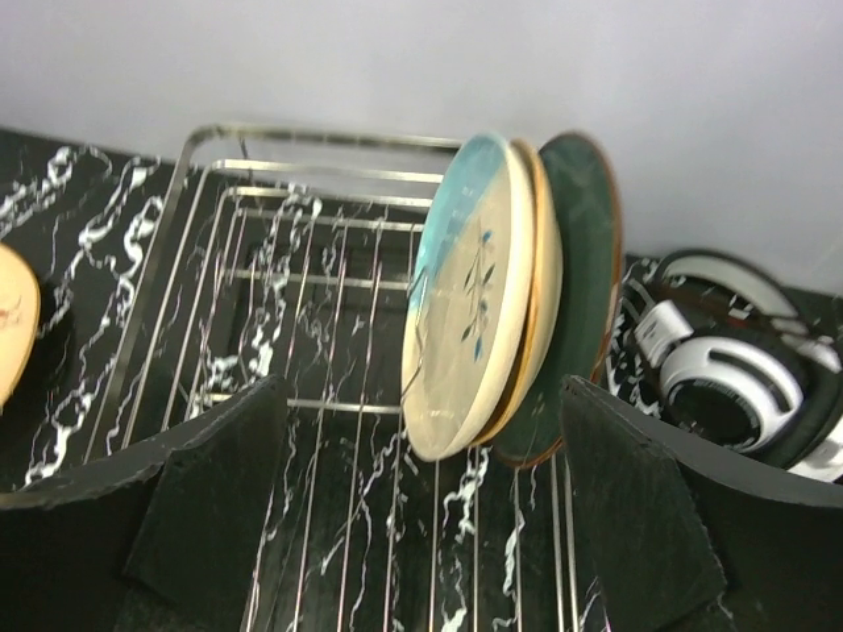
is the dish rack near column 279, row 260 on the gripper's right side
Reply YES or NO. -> NO
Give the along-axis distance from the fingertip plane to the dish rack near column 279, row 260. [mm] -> Approximately 266 millimeters
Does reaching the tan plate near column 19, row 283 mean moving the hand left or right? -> Left
